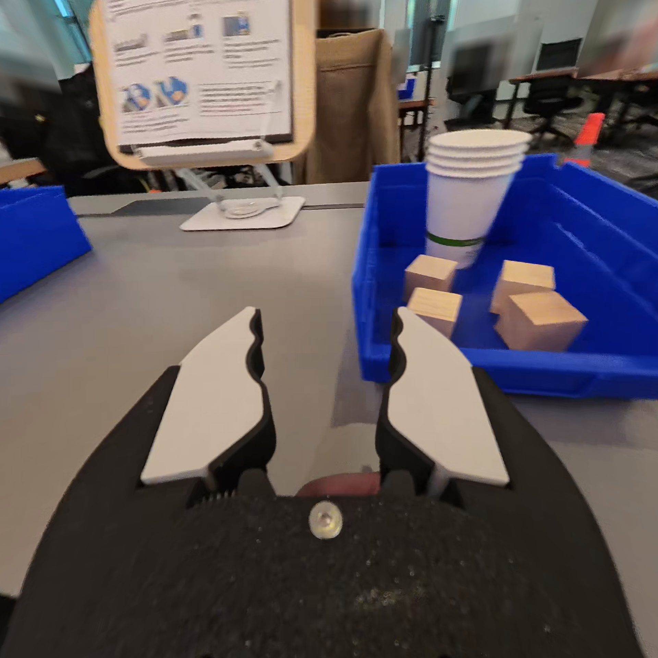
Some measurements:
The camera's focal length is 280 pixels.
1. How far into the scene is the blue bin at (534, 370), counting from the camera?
17 cm
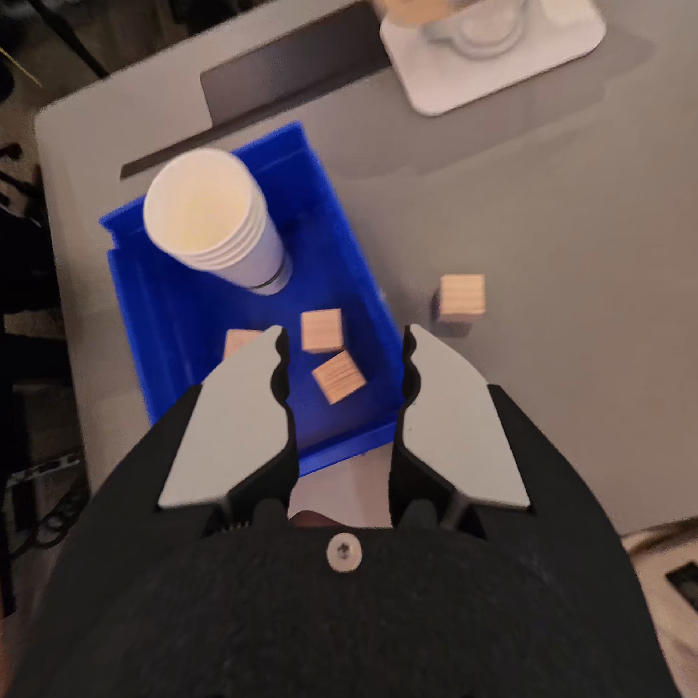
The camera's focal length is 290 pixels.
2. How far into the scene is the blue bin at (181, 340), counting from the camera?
31 cm
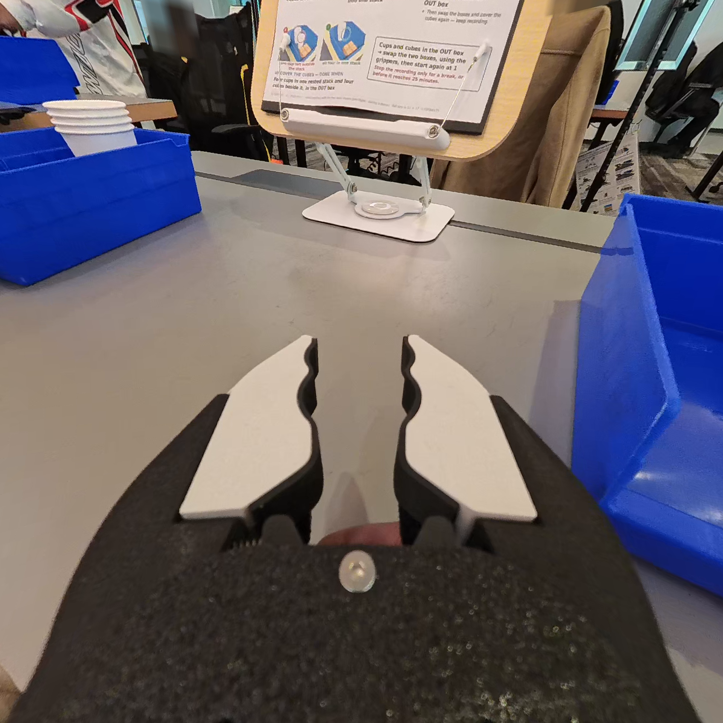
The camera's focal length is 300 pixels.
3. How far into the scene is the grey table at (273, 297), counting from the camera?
33 cm
